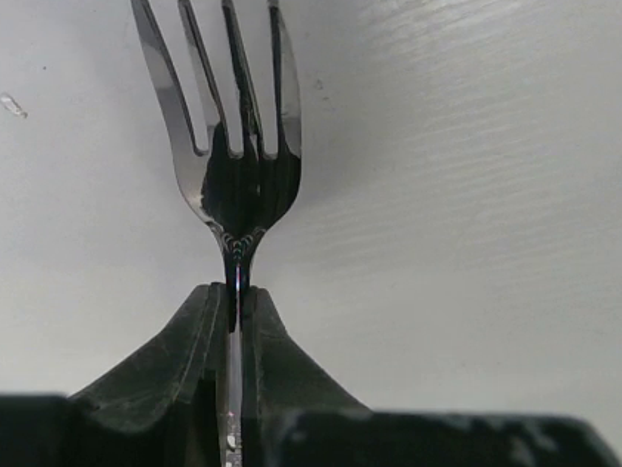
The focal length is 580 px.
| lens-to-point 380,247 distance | 16.4 centimeters |
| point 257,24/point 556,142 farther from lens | point 556,142 |
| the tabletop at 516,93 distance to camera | 13.0 centimeters |
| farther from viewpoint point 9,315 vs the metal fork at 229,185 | point 9,315 |
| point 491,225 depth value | 15.7 centimeters |
